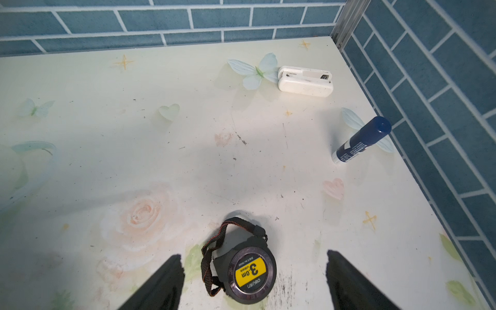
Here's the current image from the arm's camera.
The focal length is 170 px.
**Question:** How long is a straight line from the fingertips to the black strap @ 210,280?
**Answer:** 13.8 cm

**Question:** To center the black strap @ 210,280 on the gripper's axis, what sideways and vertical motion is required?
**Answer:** left by 4.7 cm; down by 11.6 cm

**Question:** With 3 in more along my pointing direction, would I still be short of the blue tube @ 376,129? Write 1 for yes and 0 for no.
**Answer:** 1

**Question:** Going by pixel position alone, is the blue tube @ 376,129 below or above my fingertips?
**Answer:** above

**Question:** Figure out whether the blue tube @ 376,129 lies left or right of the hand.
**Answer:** right

